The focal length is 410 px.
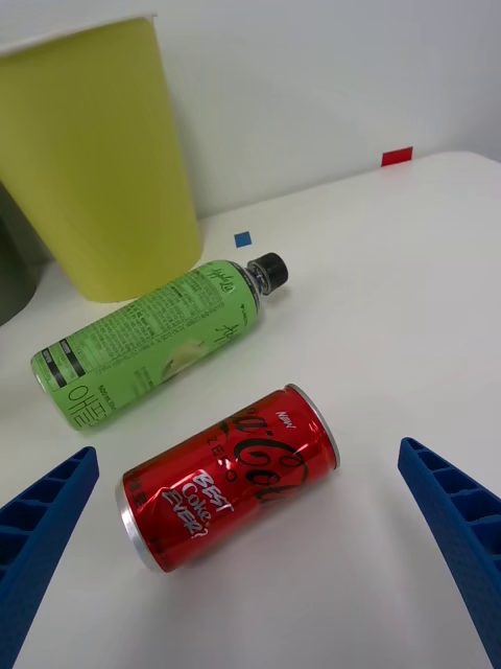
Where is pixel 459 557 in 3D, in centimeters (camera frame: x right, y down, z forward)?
(5.2, 5.5, 10.0)

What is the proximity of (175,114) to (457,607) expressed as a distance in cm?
53.3

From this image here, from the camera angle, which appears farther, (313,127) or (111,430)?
(313,127)

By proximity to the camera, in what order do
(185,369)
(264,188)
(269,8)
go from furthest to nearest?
1. (264,188)
2. (269,8)
3. (185,369)

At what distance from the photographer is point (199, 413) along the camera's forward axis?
29.0 cm

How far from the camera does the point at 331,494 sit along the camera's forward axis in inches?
8.74

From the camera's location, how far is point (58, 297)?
1.588 ft

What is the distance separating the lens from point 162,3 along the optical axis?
0.428 m

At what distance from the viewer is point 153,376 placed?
294 millimetres

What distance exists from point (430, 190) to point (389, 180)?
0.068m

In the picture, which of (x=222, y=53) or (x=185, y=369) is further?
(x=222, y=53)

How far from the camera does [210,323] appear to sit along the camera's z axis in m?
0.303

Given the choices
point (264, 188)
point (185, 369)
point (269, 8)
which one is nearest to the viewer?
point (185, 369)

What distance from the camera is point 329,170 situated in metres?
0.573

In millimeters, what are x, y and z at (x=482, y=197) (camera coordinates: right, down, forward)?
(257, -152, 446)

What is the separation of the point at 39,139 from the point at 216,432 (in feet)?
0.930

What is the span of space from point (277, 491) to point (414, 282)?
0.774 feet

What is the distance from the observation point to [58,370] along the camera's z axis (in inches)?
10.43

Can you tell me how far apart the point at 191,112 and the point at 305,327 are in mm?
332

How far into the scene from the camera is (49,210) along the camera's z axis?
14.72 inches

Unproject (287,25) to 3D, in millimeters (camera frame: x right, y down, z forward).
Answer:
(44, -352, 461)

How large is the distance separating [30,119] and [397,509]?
1.215ft

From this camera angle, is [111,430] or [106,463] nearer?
[106,463]
